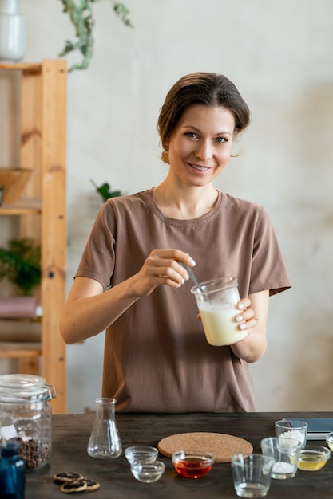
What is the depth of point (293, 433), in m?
1.864
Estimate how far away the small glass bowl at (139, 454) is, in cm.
175.0
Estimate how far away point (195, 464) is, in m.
1.726
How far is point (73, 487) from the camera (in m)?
1.666
